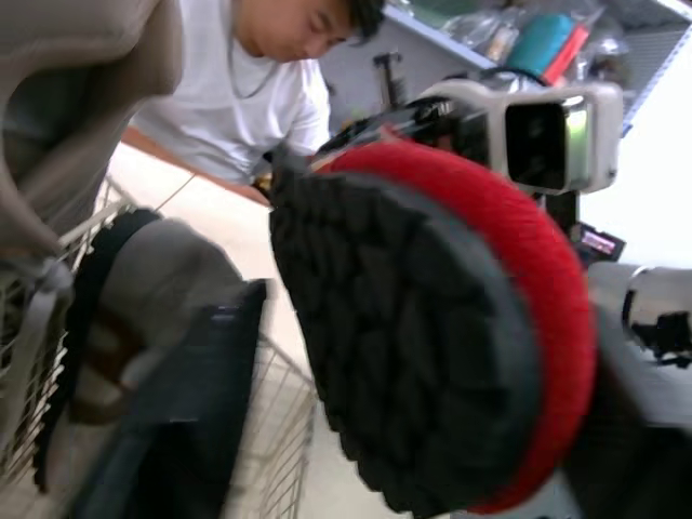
In the real scene, the surface at <520, 216> and the surface at <508, 221> are separated by 0.002 meters, point to point.
The range from the camera to the surface at <442, 334> is 0.067 meters.
Comparing how far the surface at <78, 269> and the surface at <520, 216> are from the camera, the nearer is the surface at <520, 216>.
